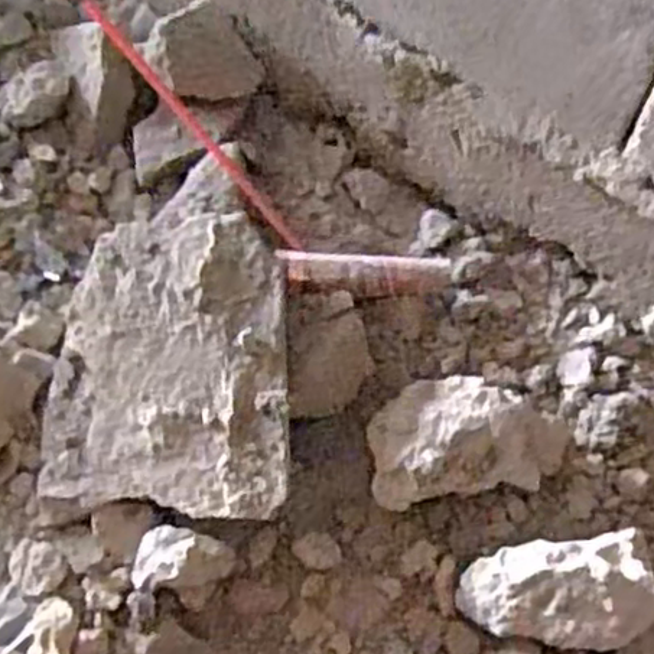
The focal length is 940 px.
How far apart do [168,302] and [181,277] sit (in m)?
0.02

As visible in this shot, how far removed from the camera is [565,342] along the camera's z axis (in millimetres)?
651

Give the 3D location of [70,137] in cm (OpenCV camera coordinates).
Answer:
(-18.3, -13.4, 67.5)

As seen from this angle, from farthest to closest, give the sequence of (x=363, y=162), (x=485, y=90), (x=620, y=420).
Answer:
(x=363, y=162), (x=620, y=420), (x=485, y=90)

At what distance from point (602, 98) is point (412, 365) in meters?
0.22

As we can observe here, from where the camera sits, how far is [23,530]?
0.58 metres

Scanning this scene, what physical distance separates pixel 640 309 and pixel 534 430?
0.11 m

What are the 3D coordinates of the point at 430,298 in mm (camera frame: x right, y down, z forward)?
(71, -19, 640)

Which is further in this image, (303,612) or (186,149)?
(186,149)

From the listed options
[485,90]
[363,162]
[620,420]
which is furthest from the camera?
[363,162]

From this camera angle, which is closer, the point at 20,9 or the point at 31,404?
the point at 31,404

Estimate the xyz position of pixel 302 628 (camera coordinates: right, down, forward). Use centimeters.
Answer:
(-1.5, 18.6, 56.9)

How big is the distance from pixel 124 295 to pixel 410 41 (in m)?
0.23

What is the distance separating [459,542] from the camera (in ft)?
1.96

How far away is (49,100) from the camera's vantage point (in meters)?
0.68

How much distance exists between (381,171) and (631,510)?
0.959ft

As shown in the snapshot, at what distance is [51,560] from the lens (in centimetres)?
56.7

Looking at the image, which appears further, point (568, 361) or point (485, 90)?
point (568, 361)

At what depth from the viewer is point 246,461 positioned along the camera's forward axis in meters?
0.55

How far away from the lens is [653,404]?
0.63m

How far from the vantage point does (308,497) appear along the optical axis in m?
0.59

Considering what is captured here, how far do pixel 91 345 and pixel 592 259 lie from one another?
327mm

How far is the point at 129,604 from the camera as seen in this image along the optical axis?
0.56 metres
